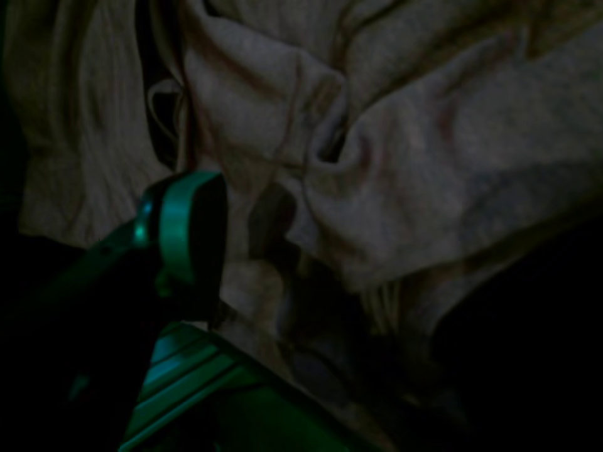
Q1. Find the distance between the surface at x=404, y=85 and the surface at x=372, y=120. Report lengths in cm.
A1. Approximately 1.2 centimetres.

Q2. Could you work out the distance between the surface at x=372, y=90 and the surface at x=291, y=349 in cm?
A2. The distance is about 10.0 centimetres.

Q3. Straight-line distance, the surface at x=508, y=180 to the surface at x=352, y=373 in cm?
A3. I get 8.4 centimetres.

Q4. Need to know the nearer one: the surface at x=372, y=90 or the surface at x=352, y=373.
A4. The surface at x=372, y=90 is closest.

